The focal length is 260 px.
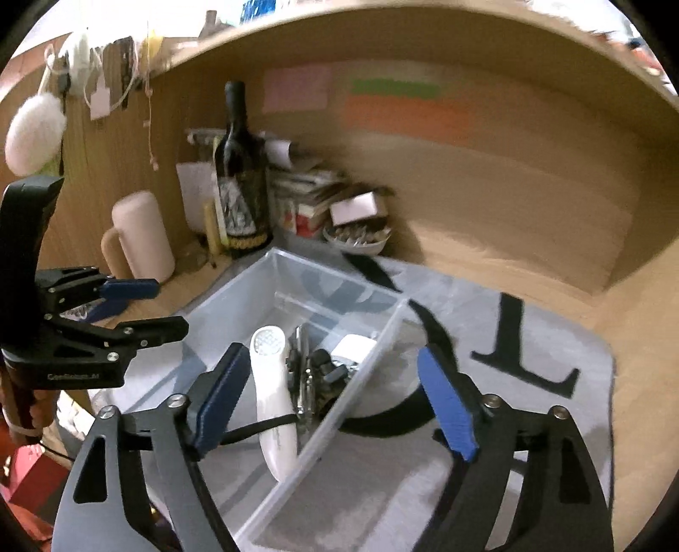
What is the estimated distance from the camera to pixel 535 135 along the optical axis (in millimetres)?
241

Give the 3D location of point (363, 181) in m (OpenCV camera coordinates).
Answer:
(0.053, -0.174, 0.429)

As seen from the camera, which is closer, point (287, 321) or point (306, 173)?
point (287, 321)

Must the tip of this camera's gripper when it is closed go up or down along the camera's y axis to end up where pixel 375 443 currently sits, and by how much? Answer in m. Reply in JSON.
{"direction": "down", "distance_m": 0.105}

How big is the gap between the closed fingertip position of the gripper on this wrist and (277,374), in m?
0.110

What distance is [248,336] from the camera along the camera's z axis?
0.291m

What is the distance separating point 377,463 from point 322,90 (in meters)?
0.522

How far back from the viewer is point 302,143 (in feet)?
1.455

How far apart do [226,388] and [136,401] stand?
228 millimetres

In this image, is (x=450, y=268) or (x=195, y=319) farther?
(x=450, y=268)

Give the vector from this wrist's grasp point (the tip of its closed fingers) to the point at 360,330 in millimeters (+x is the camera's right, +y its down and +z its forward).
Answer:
(30, 17, 159)

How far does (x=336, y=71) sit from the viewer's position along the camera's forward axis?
1.095 ft

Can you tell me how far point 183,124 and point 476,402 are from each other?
1.795 feet

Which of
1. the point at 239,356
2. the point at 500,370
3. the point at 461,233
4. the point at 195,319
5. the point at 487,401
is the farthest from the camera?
the point at 461,233

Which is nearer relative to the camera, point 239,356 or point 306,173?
point 239,356

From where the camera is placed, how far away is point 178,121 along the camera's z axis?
352 mm

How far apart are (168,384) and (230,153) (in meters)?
0.296

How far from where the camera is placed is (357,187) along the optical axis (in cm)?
38.5

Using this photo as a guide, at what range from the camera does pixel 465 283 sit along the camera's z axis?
1.211 ft

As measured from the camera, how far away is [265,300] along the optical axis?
31.0 centimetres

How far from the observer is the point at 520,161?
277 mm

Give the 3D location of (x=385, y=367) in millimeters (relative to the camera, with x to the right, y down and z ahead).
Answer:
(56, 90, 264)

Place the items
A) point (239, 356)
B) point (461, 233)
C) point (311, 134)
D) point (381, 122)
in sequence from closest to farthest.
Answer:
point (239, 356)
point (381, 122)
point (461, 233)
point (311, 134)

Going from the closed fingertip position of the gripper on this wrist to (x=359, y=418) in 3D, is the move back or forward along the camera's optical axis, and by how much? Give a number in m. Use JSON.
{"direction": "forward", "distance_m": 0.088}

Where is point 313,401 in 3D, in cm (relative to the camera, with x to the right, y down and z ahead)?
(-1.6, 10.1, 20.7)

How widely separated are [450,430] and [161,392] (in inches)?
10.88
